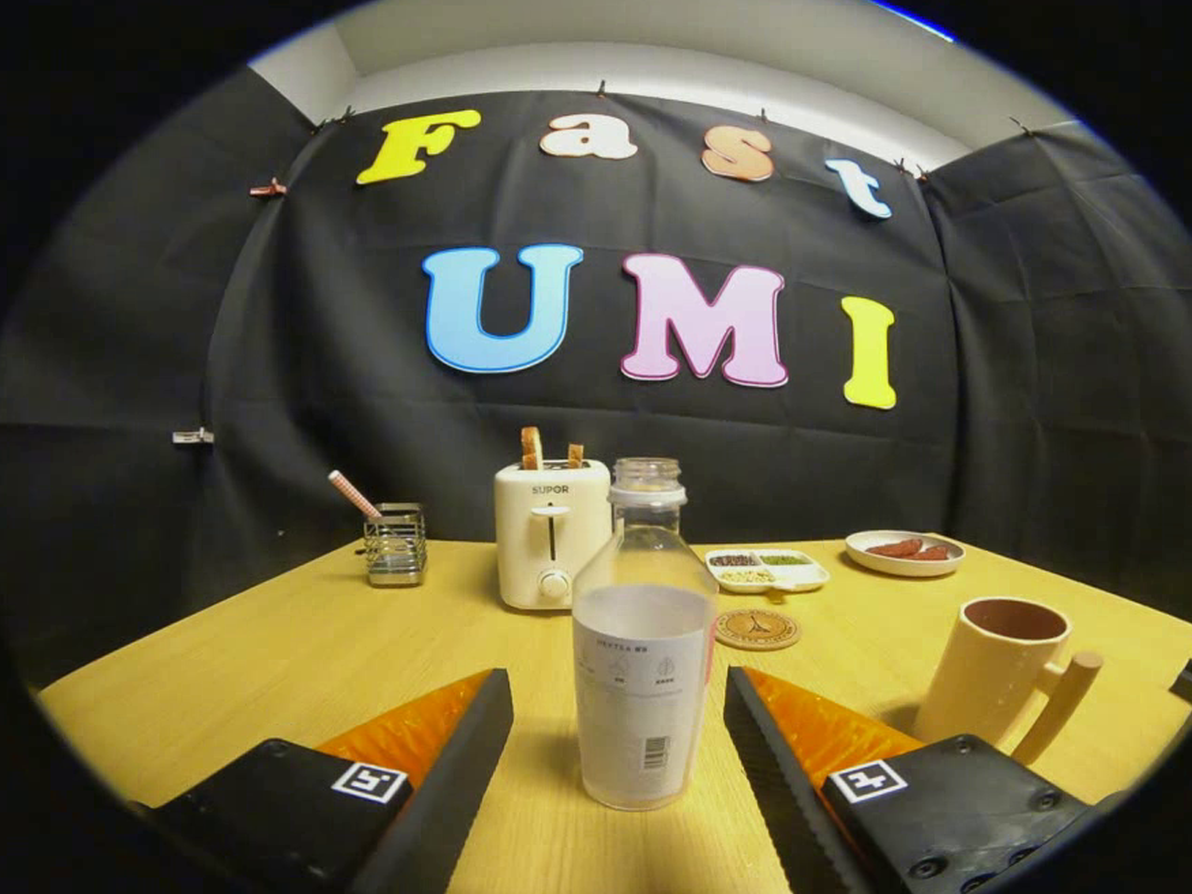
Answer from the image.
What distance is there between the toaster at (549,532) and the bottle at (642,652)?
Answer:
282 mm
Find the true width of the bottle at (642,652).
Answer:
56 mm
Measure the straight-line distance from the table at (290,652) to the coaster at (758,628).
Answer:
454 mm
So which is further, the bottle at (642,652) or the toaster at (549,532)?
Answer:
the toaster
